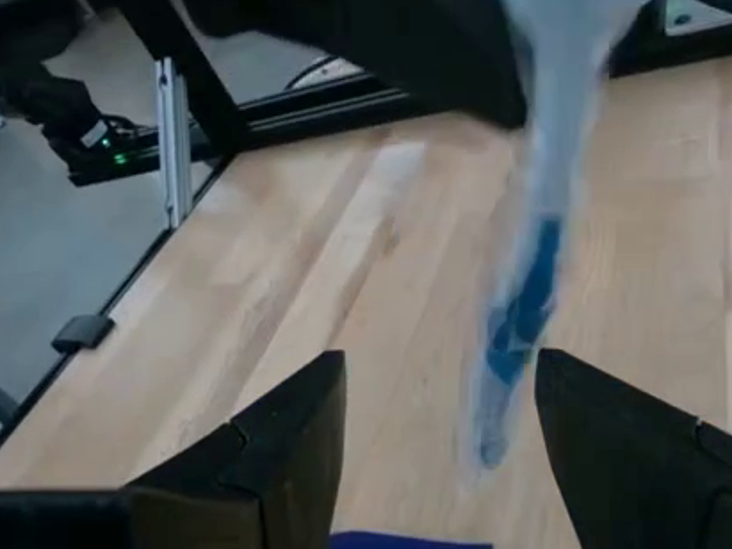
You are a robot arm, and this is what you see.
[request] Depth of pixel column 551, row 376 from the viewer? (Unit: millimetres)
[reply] 97
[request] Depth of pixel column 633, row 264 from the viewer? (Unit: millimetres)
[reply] 266
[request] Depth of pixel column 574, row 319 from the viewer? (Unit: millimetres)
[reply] 258
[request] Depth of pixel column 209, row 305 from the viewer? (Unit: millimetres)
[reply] 402
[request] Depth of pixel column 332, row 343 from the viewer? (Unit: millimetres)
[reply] 319
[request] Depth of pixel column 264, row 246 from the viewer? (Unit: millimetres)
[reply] 428
